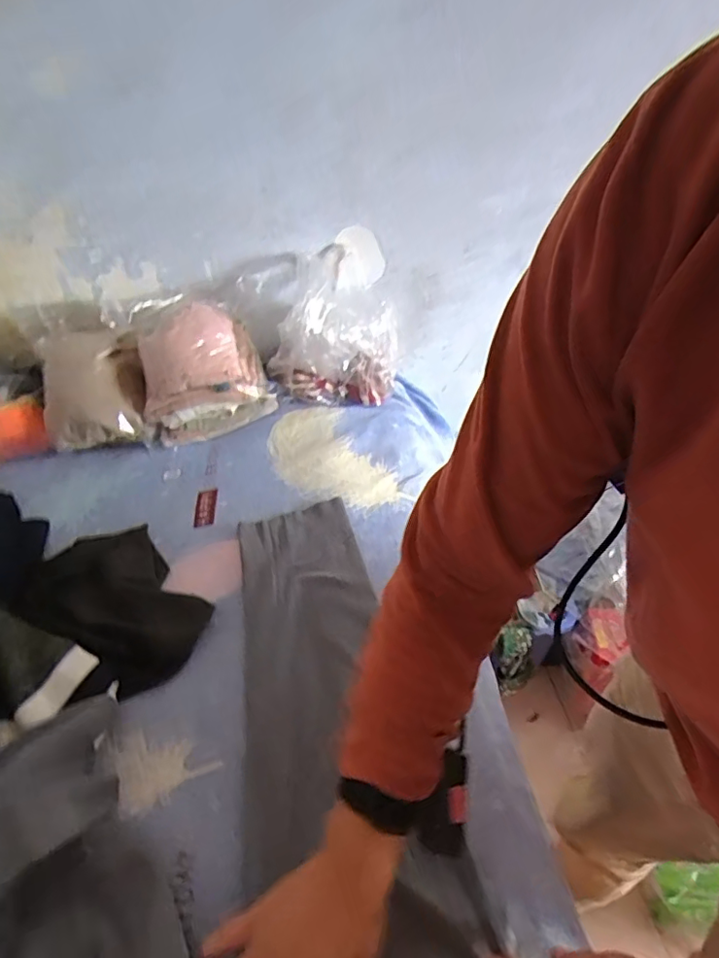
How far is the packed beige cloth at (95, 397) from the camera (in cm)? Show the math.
Edges: (94, 330), (94, 448)
Real size ~ 18.9 cm
Size in pixels = 448 - 330 = 118 px
Focal length ~ 560 px
Depth = focal length * real size / size in pixels = 560 * 18.9 / 118 = 89.7 cm
